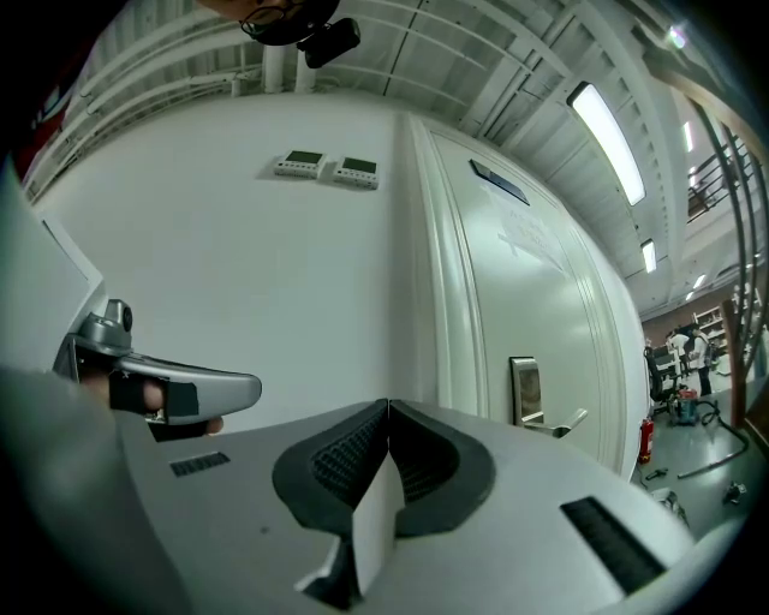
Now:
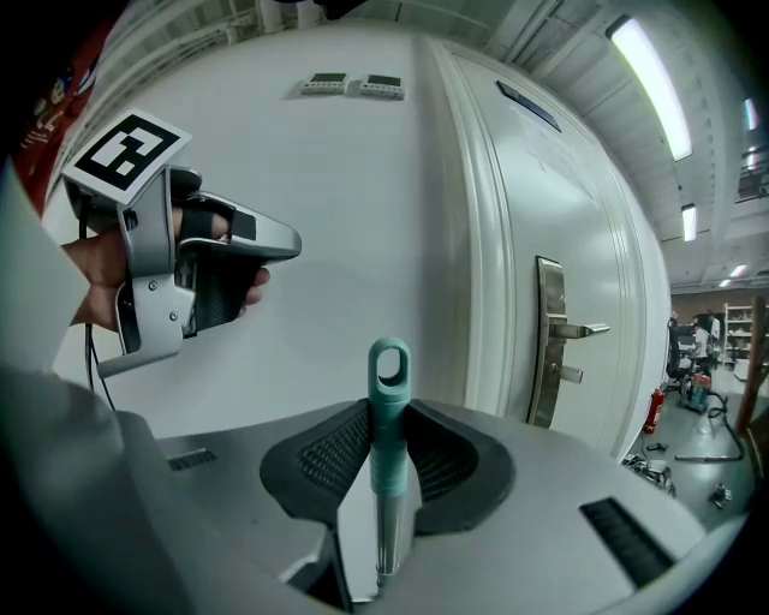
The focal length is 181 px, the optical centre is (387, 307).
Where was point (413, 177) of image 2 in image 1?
[379, 289]
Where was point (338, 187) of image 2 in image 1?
[294, 305]
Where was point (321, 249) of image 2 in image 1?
[272, 381]
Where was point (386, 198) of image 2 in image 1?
[347, 319]
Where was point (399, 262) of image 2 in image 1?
[359, 396]
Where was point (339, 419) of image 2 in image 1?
on the gripper
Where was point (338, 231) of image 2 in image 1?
[291, 360]
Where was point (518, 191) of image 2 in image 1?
[490, 287]
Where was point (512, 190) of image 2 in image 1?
[484, 288]
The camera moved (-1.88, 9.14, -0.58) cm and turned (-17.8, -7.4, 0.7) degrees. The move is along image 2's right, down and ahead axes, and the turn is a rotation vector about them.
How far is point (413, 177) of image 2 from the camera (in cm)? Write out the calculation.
In image 1: (379, 289)
Lens distortion: too large to triangulate
Depth: about 22.7 cm
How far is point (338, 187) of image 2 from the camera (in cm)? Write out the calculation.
In image 1: (294, 305)
Lens distortion: too large to triangulate
Depth: about 20.7 cm
